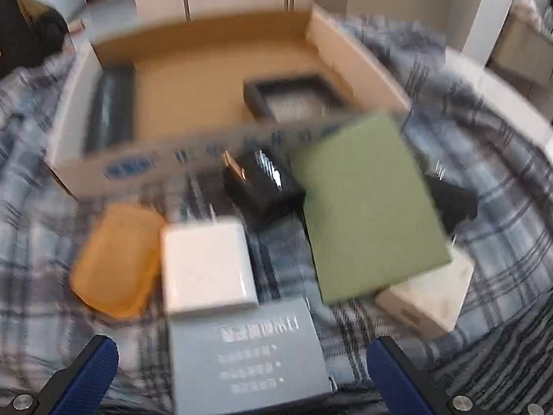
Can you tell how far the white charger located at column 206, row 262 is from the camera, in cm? Approximately 13.8 centimeters.
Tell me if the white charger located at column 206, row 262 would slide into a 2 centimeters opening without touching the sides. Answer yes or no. No.
